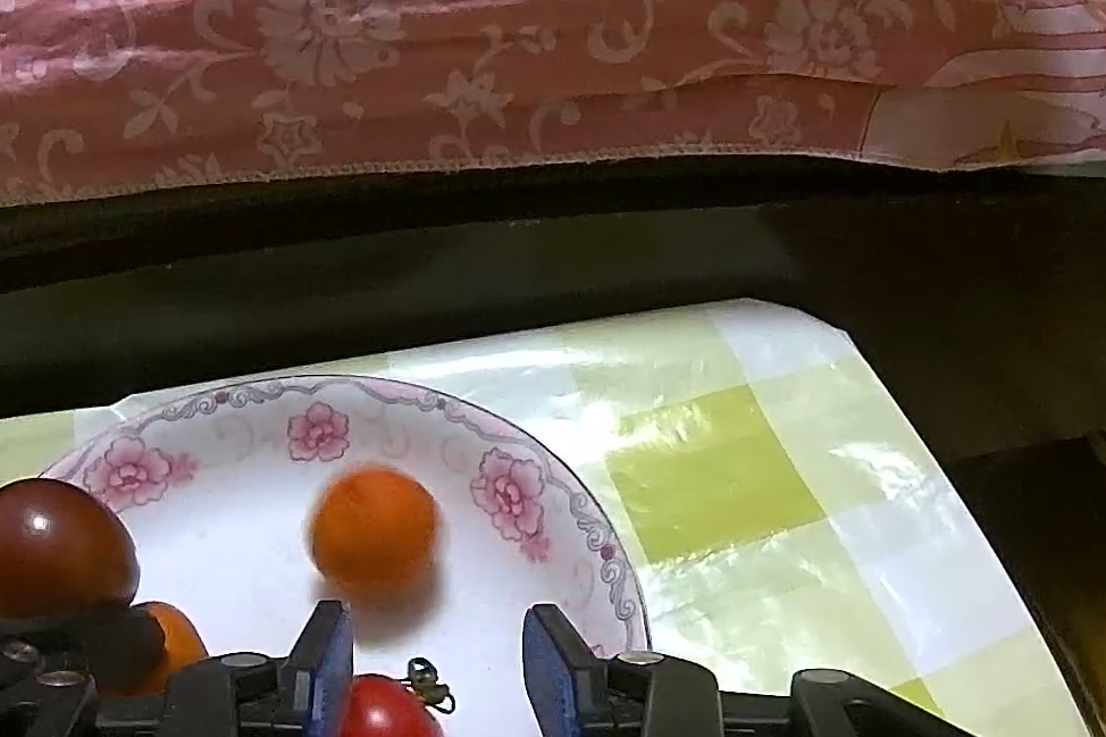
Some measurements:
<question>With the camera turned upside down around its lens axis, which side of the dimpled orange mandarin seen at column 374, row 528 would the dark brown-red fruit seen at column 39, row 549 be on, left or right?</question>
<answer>right</answer>
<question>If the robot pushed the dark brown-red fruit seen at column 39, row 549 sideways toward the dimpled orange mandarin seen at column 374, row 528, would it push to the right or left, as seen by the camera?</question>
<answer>right</answer>
